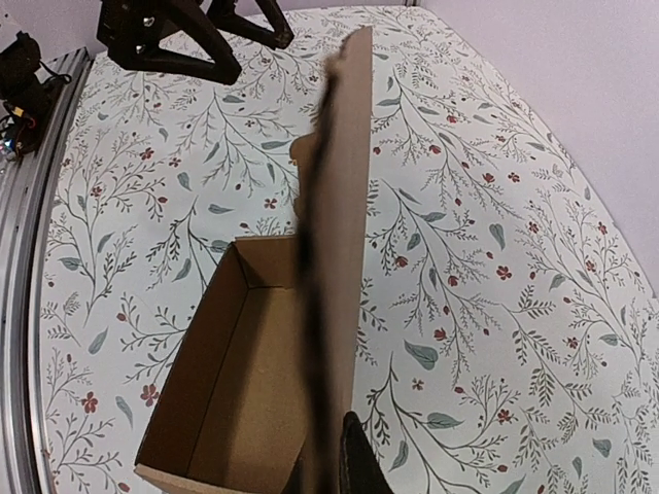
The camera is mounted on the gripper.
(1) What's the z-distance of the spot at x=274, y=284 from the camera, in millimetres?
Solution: About 278 mm
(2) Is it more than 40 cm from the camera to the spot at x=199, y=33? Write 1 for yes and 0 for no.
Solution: 0
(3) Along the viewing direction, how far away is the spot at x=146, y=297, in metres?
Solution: About 0.291 m
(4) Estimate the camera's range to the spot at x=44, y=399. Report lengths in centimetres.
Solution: About 23.1 cm
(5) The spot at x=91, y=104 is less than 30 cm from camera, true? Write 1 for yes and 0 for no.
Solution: 0
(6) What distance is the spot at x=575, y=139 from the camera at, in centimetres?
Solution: About 41.5 cm
